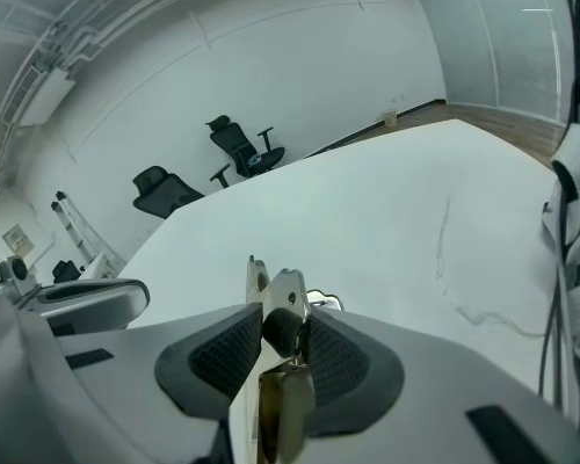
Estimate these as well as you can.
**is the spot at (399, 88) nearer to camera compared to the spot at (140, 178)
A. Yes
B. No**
B

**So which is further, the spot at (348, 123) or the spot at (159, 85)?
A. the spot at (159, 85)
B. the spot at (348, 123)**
B

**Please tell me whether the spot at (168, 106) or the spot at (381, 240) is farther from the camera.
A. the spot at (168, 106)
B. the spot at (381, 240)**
A

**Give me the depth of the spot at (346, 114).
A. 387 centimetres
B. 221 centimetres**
B

